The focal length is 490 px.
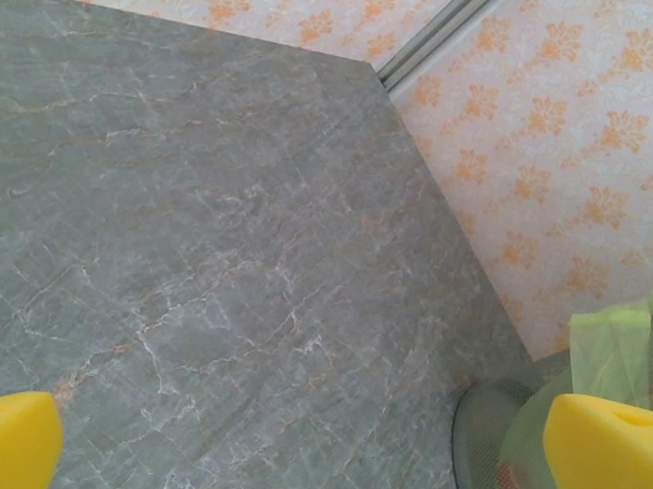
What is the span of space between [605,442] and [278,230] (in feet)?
1.309

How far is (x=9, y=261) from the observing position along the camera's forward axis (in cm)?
29.6

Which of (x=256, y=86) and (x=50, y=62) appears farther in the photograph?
(x=256, y=86)

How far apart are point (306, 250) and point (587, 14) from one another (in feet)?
1.568

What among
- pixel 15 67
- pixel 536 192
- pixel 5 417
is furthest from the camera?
pixel 536 192

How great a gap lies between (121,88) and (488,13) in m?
0.536

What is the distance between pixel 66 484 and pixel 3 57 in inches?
12.25

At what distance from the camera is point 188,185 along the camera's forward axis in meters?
0.418

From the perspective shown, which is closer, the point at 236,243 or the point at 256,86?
the point at 236,243

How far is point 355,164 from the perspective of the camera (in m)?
0.606

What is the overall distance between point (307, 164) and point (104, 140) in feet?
0.733

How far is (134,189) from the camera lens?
0.382 metres

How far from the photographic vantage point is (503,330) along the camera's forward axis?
650 mm

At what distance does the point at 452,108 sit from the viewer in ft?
2.486

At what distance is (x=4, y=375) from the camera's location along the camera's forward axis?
26.8 centimetres

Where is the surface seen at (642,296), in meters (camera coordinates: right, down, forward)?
(0.388, 0.063, 0.622)

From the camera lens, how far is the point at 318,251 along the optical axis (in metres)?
0.489

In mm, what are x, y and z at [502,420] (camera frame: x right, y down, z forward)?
(171, 172, 490)

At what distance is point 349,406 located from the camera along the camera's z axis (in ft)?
1.393

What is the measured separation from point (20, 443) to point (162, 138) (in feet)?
1.242

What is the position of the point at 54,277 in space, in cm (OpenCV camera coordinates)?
(-17.9, 2.2, 31.0)

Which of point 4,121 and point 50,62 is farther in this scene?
point 50,62

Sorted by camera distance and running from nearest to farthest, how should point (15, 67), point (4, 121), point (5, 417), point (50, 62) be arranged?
point (5, 417) → point (4, 121) → point (15, 67) → point (50, 62)
